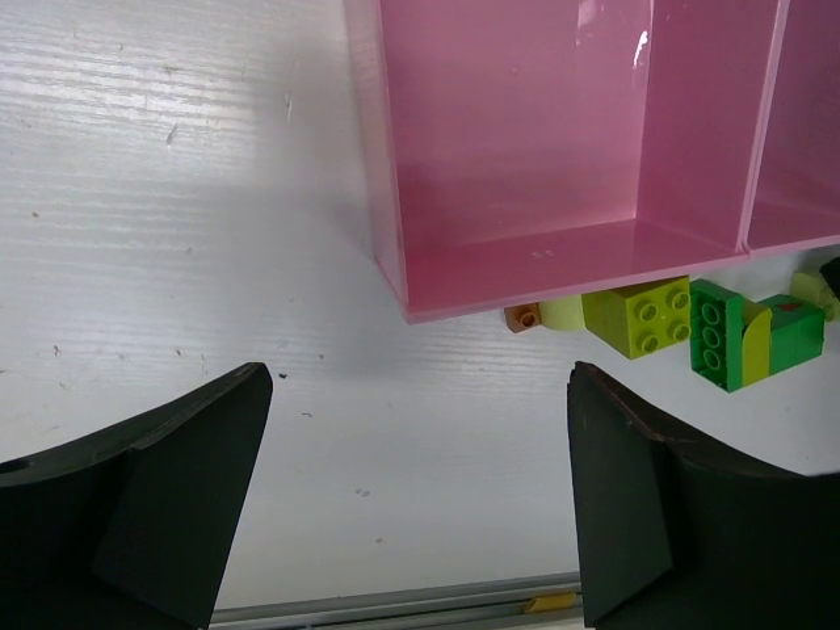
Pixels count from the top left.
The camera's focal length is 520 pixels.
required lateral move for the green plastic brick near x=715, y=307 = right
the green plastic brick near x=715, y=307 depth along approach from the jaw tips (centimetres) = 11.0
